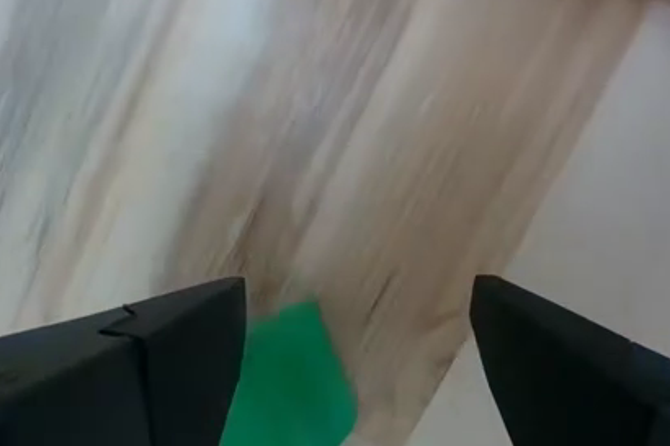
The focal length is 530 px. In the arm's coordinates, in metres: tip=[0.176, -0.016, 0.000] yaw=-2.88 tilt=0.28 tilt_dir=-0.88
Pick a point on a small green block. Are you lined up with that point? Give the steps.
Small green block: at (280, 399)
Spot straight below the gripper: (362, 283)
Offset right in the image ≈ -0.018 m
Offset up in the image ≈ -0.023 m
Image right, in the arm's axes = (cos(yaw), sin(yaw)) = (cos(-2.88), sin(-2.88)) = (-0.966, -0.259)
Image up, in the arm's axes = (-sin(yaw), cos(yaw)) = (0.259, -0.966)
Move = offset right · image right + offset up · image up = -0.018 · (-0.966, -0.259) + (-0.023) · (0.259, -0.966) = (0.011, 0.027) m
New position = tip + move = (0.176, -0.016) + (0.011, 0.027) = (0.187, 0.011) m
Distance to move = √(0.011² + 0.027²) = 0.029 m
Lined up (within 0.02 m)? 0.029 ≥ 0.02, so no
